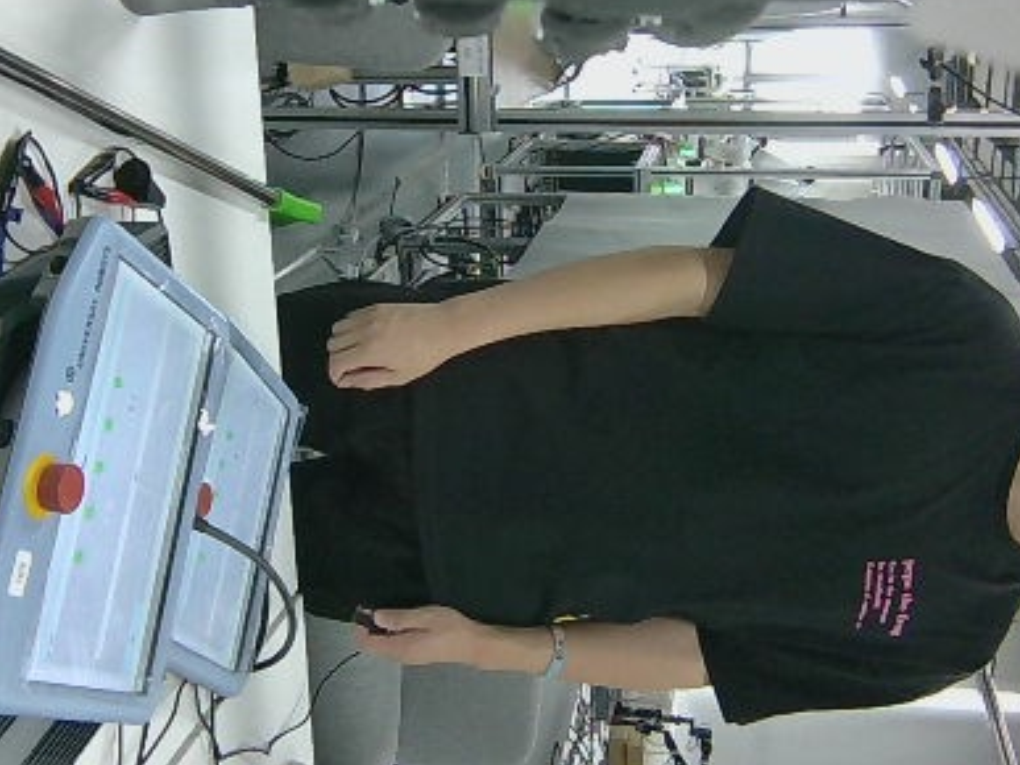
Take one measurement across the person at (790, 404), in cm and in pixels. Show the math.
True size ≈ 52.4 cm
Edge pixels: (769, 199), (823, 711)
Apparent size = √((823 - 769)² + (711 - 199)²) = 515 px
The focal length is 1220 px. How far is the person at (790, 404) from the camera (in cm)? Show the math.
Depth = focal length × true size / apparent size = 1220 × 52.4 / 515 = 124.1 cm
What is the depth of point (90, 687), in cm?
78.8
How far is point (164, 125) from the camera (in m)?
1.030
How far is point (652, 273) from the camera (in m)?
1.193
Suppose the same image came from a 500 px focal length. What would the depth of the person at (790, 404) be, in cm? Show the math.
Depth = focal length × true size / apparent size = 500 × 52.4 / 515 = 50.9 cm
